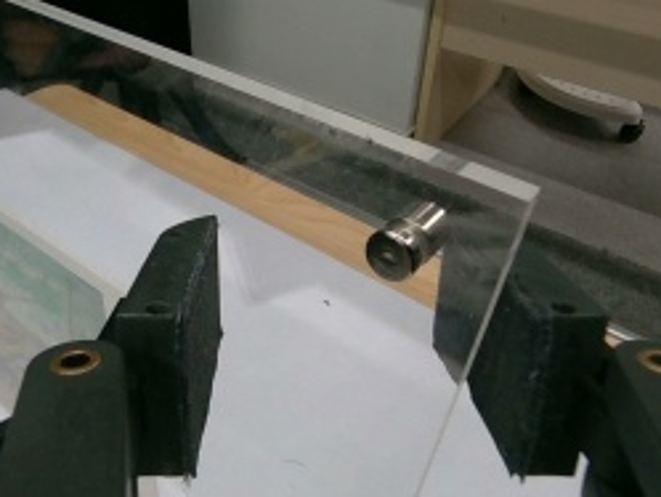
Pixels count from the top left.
Please tell me the depth of pixel [633, 86] as seen from the camera. Use millimeters. Format: JSON

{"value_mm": 1180}

What's the distance to pixel [426, 86] from the camera position in millimeters? Format: JSON

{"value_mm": 1418}

Measure how far pixel [635, 54] and pixel [476, 431] are from each other. Use millimeters. Format: JSON

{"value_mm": 1082}

Judge whether pixel [476, 431] lies more than 480 millimeters away from the camera. Format: JSON

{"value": false}

Where along the depth axis is pixel [518, 158], counting from the camera in millimeters? Format: JSON

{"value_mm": 1581}

What is the depth value of pixel [611, 51] in millimeters? Format: JSON

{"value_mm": 1166}

